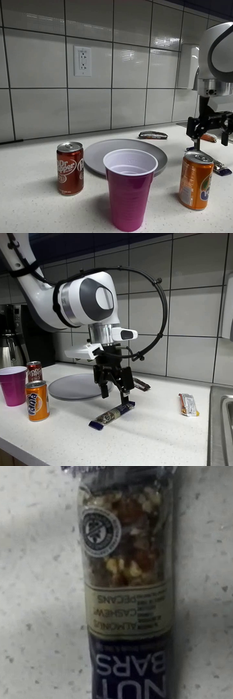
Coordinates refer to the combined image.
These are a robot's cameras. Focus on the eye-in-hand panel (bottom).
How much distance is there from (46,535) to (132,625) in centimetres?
5.3

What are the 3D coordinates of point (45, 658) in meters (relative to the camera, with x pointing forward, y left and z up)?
(0.215, 0.034, -0.036)

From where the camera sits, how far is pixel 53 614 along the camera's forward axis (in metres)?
0.209

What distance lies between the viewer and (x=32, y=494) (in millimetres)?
190

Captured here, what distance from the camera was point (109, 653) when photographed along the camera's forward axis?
199 millimetres

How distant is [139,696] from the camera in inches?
8.06

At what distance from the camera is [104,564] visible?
0.187m

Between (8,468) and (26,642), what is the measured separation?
79 mm

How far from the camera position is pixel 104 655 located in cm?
19.9

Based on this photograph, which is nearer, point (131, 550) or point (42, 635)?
point (131, 550)

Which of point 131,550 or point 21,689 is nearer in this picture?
point 131,550

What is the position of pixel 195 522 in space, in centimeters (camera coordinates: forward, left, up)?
(19.8, -3.1, 2.4)

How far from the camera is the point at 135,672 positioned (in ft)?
0.658

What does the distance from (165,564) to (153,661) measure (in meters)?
0.042

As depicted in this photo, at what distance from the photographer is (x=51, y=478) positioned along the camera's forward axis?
0.189 meters

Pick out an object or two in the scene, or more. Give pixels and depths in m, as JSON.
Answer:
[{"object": "nut bar", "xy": [129, 578], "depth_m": 0.188}]

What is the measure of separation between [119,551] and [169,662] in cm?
5.7
